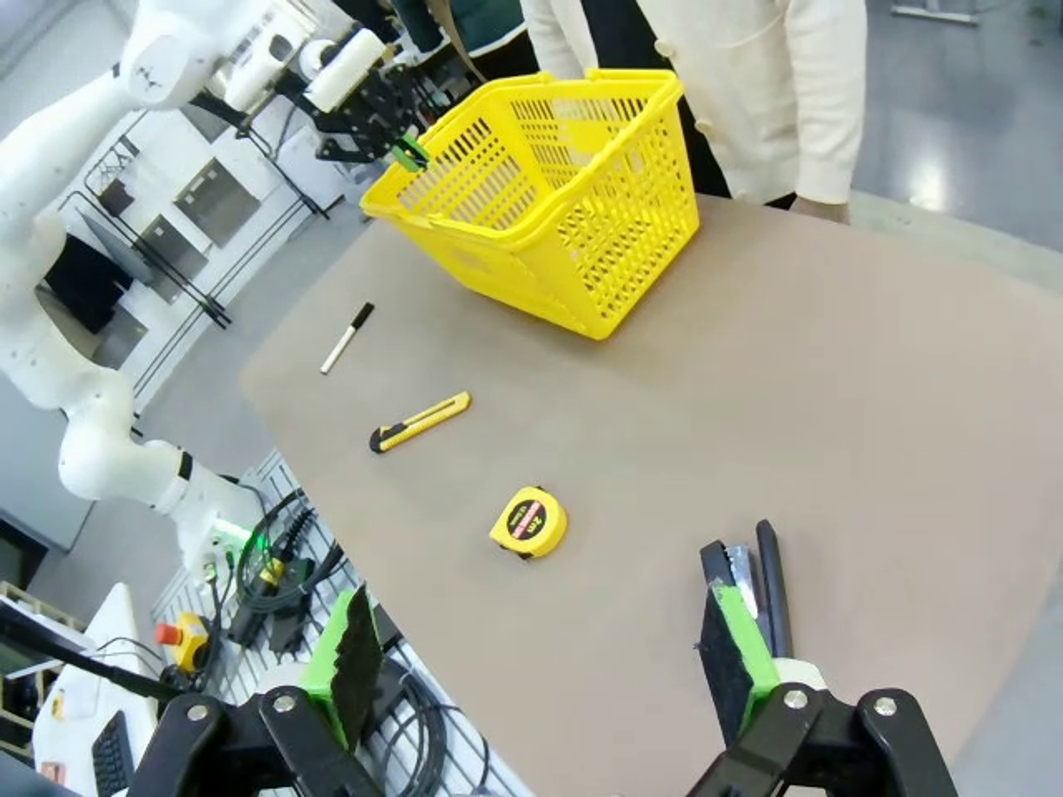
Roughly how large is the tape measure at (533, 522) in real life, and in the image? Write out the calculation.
Physical size ≈ 5.6 cm
Edge pixels: (515, 551), (550, 497)
Size in the image = √((550 − 515)² + (551 − 497)²) = 64 px
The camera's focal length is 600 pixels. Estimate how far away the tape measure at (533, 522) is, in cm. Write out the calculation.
Distance from the camera = focal length × physical size / size in the image = 600 × 5.6 / 64 = 52.5 cm
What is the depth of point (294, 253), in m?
4.02
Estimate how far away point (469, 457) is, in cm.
63.3
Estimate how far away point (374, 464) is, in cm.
70.8
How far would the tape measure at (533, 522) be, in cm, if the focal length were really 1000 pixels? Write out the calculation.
Distance from the camera = focal length × physical size / size in the image = 1000 × 5.6 / 64 = 87.5 cm
